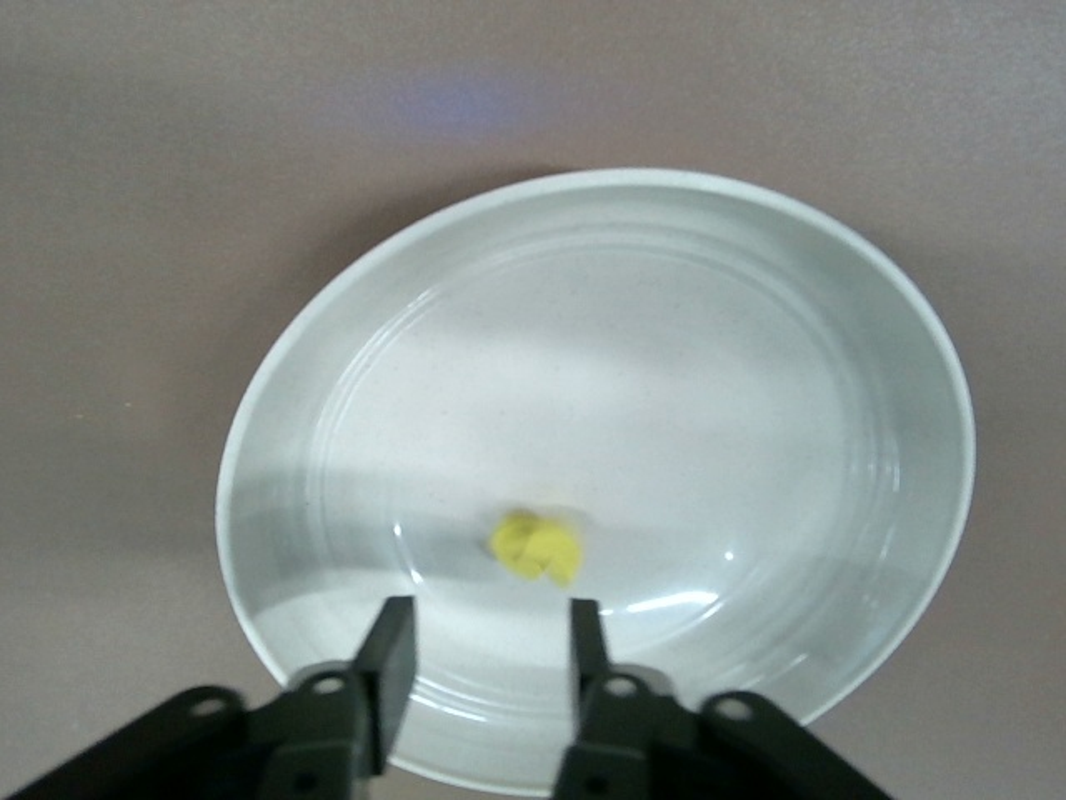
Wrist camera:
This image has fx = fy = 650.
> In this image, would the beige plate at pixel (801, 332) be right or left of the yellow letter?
right
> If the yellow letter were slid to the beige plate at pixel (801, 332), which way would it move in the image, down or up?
up
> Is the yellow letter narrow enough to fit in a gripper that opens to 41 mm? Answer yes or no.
yes
